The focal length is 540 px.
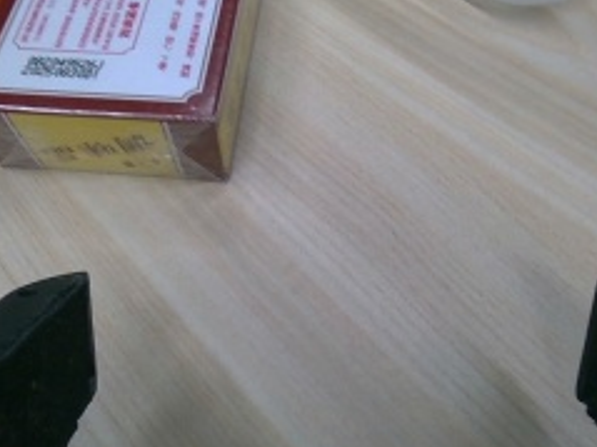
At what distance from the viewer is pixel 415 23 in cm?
16.3

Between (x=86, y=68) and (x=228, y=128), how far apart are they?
34mm

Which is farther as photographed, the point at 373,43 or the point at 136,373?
the point at 373,43

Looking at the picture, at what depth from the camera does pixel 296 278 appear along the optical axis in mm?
122

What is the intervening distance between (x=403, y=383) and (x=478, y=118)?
74mm

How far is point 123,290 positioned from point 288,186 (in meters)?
0.046

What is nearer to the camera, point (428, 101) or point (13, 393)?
point (13, 393)

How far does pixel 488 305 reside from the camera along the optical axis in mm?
119

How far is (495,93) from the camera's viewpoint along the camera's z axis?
0.150 m

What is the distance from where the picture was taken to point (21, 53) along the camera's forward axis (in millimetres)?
124

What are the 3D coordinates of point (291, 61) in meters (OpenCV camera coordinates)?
(-0.002, -0.045, 0.155)

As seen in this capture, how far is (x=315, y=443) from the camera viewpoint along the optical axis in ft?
0.343

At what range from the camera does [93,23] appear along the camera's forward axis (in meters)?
0.128

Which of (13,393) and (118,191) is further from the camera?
(118,191)

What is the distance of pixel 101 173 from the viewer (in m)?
0.136

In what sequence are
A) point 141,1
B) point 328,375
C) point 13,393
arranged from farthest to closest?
point 141,1 > point 328,375 > point 13,393

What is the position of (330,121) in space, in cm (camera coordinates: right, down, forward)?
(0.8, -2.7, 14.5)

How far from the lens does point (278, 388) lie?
0.110 m

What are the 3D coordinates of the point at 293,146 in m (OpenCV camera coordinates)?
(-0.001, -0.020, 0.140)

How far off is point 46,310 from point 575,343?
104mm

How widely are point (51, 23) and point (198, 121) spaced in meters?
0.047

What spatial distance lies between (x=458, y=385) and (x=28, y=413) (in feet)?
0.266

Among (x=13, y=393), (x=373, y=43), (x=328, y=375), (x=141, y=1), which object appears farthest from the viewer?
(x=373, y=43)
